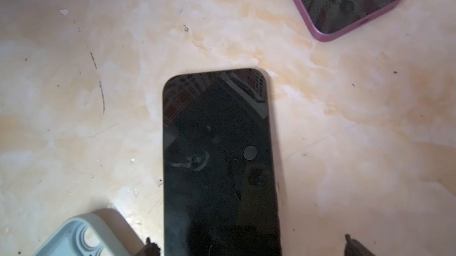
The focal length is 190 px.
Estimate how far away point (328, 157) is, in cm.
12.6
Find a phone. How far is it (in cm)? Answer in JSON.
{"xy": [222, 251], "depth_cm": 11.5}
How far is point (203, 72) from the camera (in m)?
0.130
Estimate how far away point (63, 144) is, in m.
0.136
